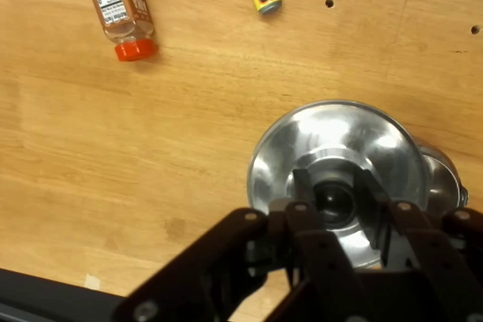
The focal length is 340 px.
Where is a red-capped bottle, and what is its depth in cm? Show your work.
Location: (126, 21)
Edges: (102, 27), (149, 11)
Size in the image = sqrt((149 - 102)^2 + (27 - 11)^2) = 50 px
True size: about 5.4 cm
Distance = focal length * true size / size in the image = 340 * 5.4 / 50 = 36.7 cm
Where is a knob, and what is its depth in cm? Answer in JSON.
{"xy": [333, 203], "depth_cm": 16.4}
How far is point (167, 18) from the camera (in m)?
0.40
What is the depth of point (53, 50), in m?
0.43
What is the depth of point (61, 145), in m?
0.46
